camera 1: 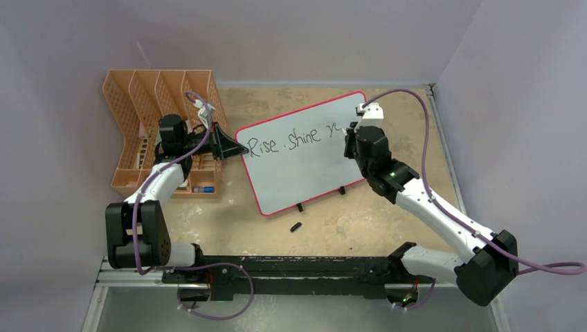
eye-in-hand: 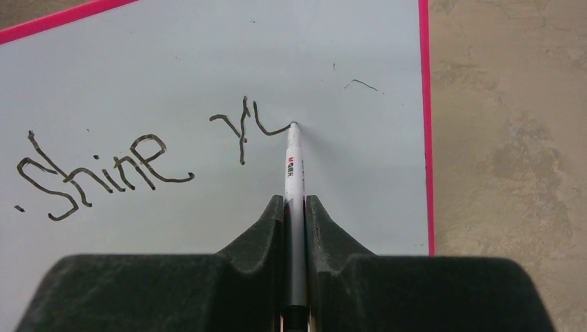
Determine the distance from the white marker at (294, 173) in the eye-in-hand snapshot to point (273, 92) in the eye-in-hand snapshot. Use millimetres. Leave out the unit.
58

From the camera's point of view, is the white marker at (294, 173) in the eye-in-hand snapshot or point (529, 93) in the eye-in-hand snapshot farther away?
point (529, 93) in the eye-in-hand snapshot

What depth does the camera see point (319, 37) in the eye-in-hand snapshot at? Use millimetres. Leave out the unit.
172

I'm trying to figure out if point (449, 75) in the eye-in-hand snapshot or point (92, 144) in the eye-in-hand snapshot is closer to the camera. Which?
point (92, 144) in the eye-in-hand snapshot

